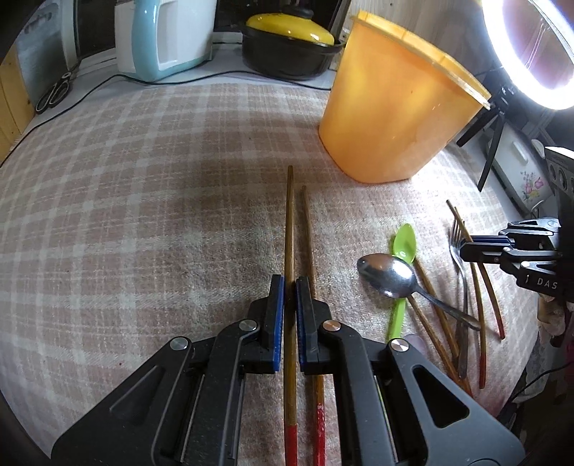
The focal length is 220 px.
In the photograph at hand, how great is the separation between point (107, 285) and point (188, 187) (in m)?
0.097

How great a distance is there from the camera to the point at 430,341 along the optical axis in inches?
5.55

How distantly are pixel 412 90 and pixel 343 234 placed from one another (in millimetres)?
121

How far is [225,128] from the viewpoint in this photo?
7.81 inches

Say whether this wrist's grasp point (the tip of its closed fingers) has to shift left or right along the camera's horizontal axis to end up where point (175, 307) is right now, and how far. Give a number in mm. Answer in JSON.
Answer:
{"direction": "left", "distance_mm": 68}

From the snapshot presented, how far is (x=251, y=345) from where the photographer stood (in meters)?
0.073

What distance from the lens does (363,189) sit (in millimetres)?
202

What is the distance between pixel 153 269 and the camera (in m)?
0.123

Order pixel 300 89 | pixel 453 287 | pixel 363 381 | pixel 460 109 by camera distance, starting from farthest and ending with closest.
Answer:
pixel 300 89, pixel 453 287, pixel 460 109, pixel 363 381

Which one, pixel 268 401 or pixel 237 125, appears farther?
pixel 237 125

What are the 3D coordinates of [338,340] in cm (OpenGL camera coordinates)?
(1.8, -4.1, -7.2)

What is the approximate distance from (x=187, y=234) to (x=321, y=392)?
0.136m

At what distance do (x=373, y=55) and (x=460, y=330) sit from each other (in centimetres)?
24.9

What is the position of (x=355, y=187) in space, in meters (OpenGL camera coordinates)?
(0.064, 0.038, -0.200)

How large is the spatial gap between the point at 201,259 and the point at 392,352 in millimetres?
120

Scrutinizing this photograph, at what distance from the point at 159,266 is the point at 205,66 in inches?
12.81

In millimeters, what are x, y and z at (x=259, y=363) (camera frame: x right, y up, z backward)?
(-10, -47, -66)

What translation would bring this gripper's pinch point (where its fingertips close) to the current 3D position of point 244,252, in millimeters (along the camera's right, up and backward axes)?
(-29, 18, -14)

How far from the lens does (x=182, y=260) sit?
131 millimetres

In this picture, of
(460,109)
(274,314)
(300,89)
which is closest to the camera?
(274,314)

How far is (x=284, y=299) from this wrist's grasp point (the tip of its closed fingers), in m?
0.021

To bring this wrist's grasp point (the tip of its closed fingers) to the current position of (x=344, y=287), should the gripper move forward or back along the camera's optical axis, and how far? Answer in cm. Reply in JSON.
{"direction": "forward", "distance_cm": 1.9}

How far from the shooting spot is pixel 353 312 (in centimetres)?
14.2

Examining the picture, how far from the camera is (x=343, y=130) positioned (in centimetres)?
17.7

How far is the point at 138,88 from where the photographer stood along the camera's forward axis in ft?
0.692

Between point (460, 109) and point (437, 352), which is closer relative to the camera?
point (460, 109)
